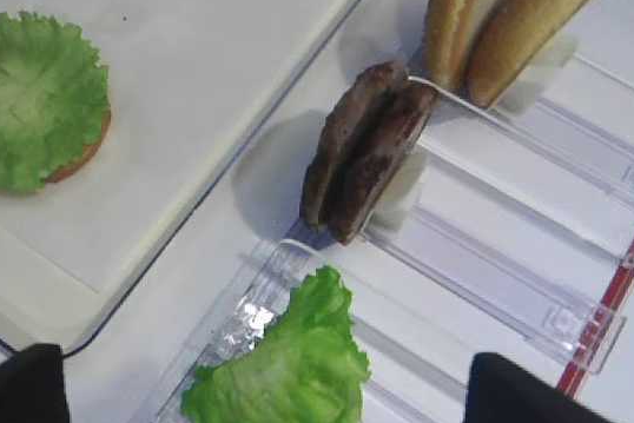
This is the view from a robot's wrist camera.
**is it lined up with the meat patties @ x=364, y=149 within 2 centimeters or not
Answer yes or no.**
no

**What advance is still needed to bring the fingertips level with the meat patties @ x=364, y=149?**
roughly 15.5 centimeters

